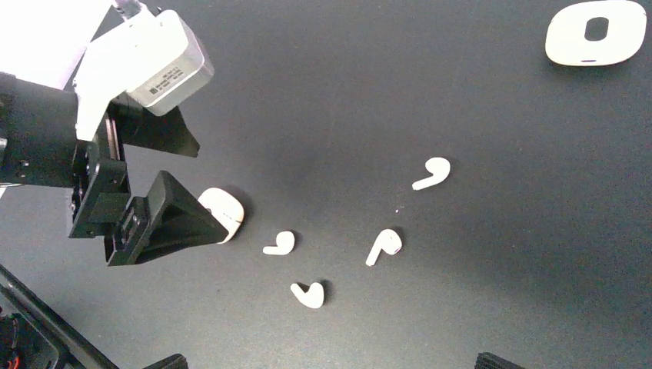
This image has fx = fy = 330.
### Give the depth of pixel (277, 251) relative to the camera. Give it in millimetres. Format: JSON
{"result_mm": 286}

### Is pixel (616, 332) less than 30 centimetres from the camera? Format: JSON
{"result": true}

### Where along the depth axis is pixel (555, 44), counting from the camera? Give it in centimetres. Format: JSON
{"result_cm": 23.5}

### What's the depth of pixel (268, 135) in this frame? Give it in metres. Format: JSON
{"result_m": 0.340}

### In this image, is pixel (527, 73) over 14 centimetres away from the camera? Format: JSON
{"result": true}

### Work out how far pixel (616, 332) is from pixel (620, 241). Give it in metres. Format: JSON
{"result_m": 0.052}

